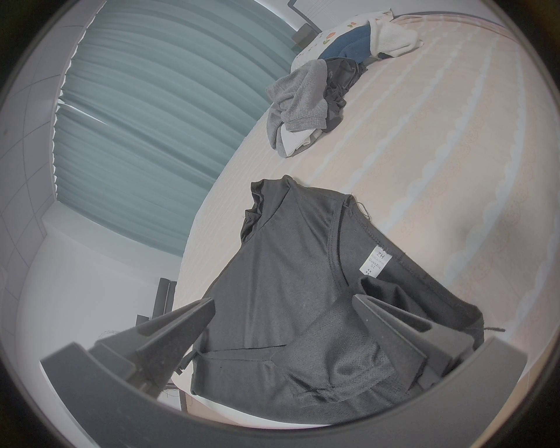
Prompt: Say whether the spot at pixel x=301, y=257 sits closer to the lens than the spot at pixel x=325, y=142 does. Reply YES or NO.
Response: YES

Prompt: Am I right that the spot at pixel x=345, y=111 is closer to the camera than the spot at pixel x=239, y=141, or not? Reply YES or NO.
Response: YES

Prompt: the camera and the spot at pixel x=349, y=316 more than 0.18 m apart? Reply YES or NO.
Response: NO

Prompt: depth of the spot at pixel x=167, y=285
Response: 1.908 m

